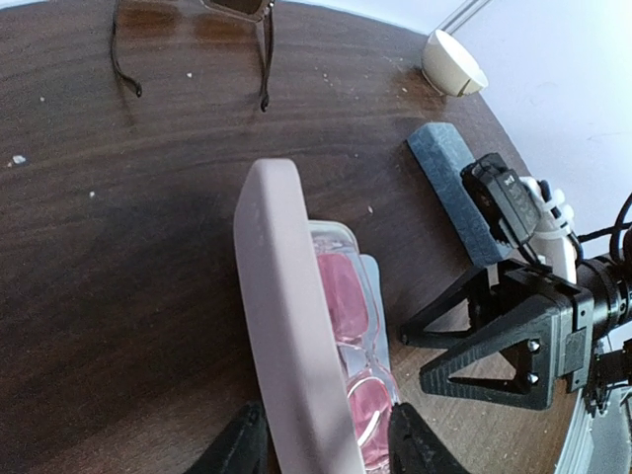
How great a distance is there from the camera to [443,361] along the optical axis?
162 mm

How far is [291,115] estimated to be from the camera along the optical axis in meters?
0.258

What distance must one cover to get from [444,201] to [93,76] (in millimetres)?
330

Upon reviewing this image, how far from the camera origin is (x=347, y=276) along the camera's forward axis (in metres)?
0.193

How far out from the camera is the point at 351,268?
0.198 m

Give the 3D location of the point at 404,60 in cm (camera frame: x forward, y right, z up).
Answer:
(43.9, 12.0, 28.1)

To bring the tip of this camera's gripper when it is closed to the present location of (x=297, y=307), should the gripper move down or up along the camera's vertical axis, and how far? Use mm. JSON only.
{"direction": "up", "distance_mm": 34}

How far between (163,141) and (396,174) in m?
0.207

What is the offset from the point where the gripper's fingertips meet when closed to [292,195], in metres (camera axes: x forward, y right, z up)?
(0.026, -0.013, 0.072)

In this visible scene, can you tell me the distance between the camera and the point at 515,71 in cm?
57.5

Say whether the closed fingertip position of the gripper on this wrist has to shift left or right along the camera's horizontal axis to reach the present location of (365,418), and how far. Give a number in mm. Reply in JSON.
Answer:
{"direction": "right", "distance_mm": 21}

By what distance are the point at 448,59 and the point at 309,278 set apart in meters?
0.430

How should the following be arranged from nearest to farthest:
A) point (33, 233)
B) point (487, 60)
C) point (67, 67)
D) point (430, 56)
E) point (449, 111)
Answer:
point (33, 233) → point (67, 67) → point (430, 56) → point (449, 111) → point (487, 60)

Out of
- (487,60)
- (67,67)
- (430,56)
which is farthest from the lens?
(487,60)

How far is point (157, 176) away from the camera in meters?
0.178

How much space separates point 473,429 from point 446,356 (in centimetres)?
14.3

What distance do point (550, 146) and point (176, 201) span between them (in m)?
0.725

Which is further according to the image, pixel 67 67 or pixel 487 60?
pixel 487 60

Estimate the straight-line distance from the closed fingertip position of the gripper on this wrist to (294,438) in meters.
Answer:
0.023

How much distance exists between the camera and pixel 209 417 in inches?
5.77

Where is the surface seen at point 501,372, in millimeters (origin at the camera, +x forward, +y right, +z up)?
(290, 179, -127)

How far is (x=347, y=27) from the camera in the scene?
0.386 metres

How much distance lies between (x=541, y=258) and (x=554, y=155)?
0.570 m

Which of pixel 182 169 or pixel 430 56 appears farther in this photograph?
pixel 430 56

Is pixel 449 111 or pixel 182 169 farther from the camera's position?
pixel 449 111

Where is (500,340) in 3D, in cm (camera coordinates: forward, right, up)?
(15.0, 9.0, -4.8)

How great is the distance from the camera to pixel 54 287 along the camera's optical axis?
0.412ft
